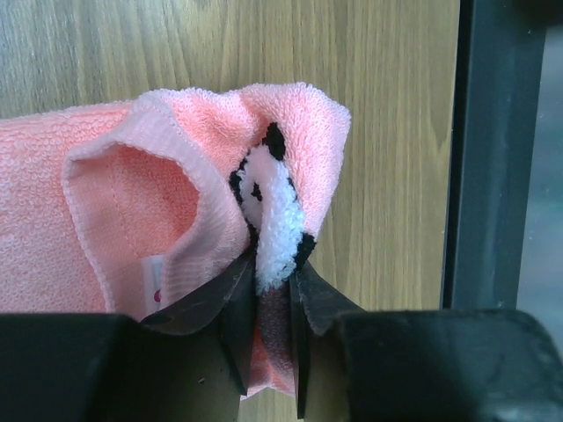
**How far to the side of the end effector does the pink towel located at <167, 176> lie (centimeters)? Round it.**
3 cm to the left

